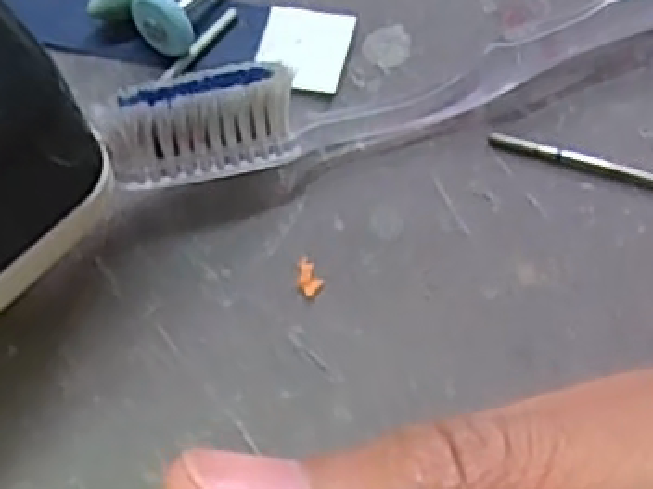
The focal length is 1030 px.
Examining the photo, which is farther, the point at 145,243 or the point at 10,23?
the point at 145,243

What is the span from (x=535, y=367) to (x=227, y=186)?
0.072 m

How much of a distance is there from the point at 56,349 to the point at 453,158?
0.285ft

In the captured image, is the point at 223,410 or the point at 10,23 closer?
the point at 10,23

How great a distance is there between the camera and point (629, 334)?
193 millimetres

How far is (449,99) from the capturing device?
219 millimetres

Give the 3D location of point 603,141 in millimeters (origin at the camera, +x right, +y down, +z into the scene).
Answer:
(58, -22, 214)

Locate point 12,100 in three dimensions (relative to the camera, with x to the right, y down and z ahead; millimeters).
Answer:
(-47, -21, 160)

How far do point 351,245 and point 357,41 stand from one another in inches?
1.94

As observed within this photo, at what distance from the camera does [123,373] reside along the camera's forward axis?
19.5 cm

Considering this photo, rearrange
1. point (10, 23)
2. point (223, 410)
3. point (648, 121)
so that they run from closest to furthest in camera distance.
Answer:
point (10, 23) < point (223, 410) < point (648, 121)

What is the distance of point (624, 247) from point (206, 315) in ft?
0.274

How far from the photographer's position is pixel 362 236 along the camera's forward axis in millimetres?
205

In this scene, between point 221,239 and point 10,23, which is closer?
point 10,23

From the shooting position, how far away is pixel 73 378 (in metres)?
0.195

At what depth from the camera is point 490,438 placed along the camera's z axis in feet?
0.324

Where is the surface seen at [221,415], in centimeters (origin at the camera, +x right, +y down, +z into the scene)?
(-1.9, 3.1, 18.8)

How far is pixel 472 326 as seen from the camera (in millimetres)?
195

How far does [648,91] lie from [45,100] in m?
0.126

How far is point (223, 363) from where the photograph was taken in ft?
0.636

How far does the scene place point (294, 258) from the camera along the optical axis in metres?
0.204

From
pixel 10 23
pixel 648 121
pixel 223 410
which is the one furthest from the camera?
pixel 648 121

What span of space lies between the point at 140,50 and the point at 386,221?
0.222ft
